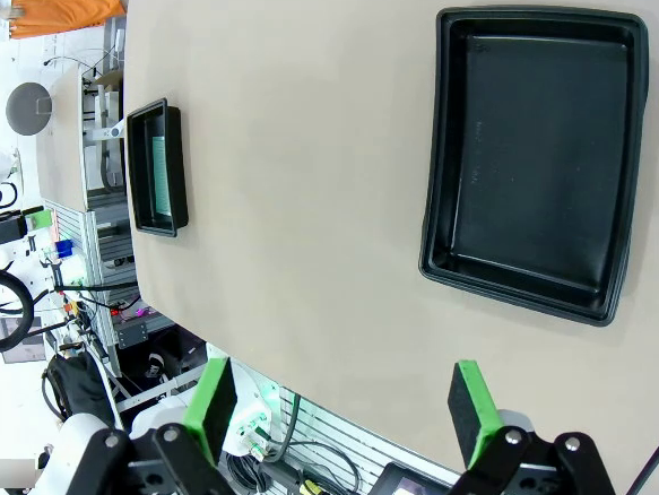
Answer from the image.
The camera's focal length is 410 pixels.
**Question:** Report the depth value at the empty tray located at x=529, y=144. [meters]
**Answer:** The camera is 0.241 meters from the empty tray located at x=529, y=144.

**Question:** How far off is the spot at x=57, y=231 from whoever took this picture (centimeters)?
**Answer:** Its depth is about 184.0 centimeters.

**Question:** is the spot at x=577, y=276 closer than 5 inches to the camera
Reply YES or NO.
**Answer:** NO

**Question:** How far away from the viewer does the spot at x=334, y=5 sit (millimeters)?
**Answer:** Approximately 318 millimeters.

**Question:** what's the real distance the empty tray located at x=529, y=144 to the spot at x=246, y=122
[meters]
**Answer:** Best guess: 0.295 meters.

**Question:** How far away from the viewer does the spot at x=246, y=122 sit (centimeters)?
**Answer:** The spot at x=246, y=122 sits about 42.2 centimeters away.

